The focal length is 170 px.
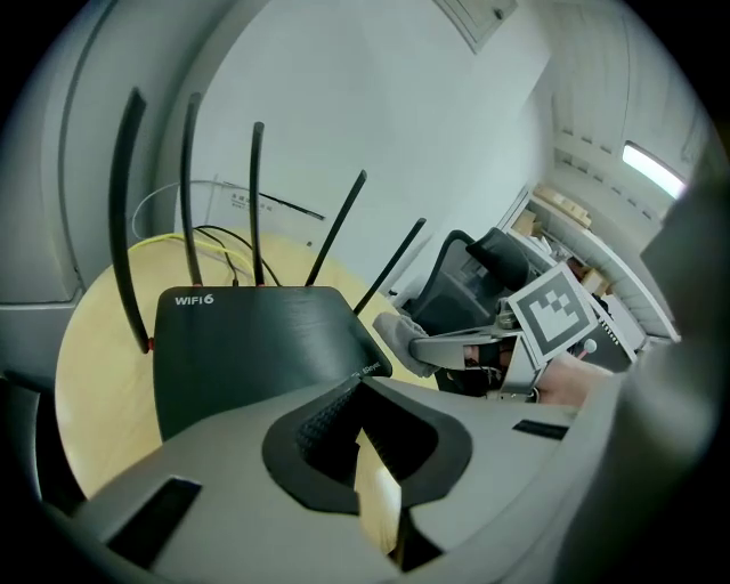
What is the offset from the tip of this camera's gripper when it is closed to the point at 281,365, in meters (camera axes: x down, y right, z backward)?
(0.021, -0.086, -0.038)

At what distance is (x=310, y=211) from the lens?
1.514 feet

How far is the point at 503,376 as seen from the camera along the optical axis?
13.0 centimetres

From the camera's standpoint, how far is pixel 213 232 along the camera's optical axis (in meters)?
0.28

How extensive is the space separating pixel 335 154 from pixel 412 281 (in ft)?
2.49

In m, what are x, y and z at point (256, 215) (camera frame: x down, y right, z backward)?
(-0.079, -0.114, -0.160)

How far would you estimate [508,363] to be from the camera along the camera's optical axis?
0.416 ft

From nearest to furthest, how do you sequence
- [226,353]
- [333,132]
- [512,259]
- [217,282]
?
[226,353] → [217,282] → [333,132] → [512,259]

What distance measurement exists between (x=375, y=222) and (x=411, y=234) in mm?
395

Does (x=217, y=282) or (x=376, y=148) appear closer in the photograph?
(x=217, y=282)

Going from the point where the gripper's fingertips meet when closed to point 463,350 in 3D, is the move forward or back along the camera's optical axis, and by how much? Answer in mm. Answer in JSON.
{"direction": "forward", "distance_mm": 47}

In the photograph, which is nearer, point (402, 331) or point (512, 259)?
point (402, 331)

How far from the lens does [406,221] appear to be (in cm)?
64.9

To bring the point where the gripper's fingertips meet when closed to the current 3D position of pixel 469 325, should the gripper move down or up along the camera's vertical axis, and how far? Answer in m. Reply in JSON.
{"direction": "down", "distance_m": 0.141}

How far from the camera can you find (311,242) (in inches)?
19.52

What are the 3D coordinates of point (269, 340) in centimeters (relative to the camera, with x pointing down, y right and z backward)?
(5.4, -9.6, -16.1)

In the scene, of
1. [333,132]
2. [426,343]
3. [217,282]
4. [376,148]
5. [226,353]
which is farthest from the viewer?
[376,148]

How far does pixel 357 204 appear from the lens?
51.6 cm

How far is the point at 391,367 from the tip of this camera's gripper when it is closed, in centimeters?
13.2

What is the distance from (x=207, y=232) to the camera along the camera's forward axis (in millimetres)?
273

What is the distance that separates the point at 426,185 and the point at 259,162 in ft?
2.02

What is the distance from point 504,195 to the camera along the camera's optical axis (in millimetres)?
1071

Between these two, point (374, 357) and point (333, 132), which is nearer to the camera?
point (374, 357)

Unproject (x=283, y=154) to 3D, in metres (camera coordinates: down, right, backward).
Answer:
(-0.325, -0.191, -0.333)

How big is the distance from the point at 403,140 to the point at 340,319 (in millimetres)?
548

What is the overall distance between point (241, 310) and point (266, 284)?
0.12 meters

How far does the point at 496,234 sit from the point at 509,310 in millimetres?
695
